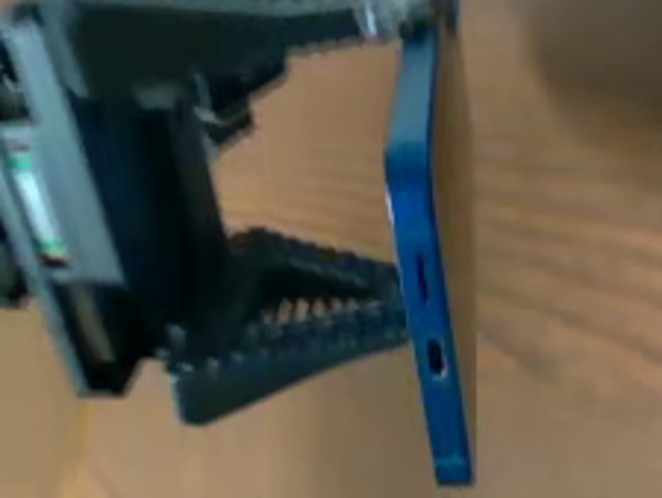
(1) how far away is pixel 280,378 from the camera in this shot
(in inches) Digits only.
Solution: 9.6
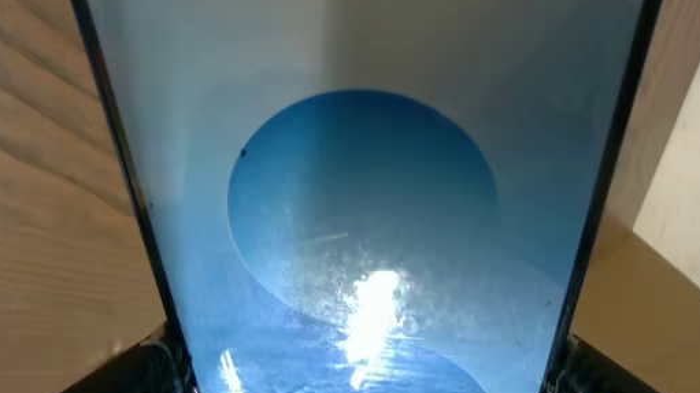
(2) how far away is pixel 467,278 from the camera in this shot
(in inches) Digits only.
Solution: 3.1
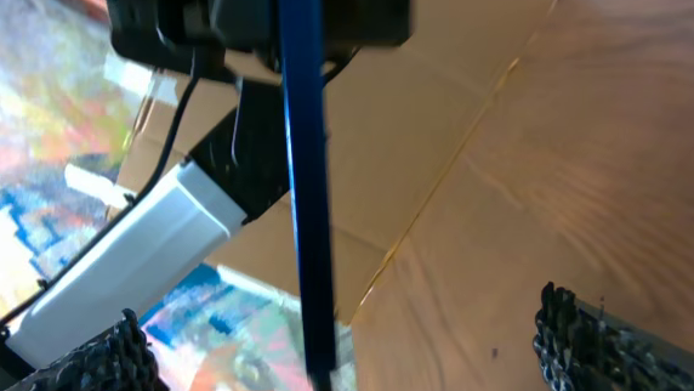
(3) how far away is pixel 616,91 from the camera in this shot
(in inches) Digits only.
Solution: 18.9
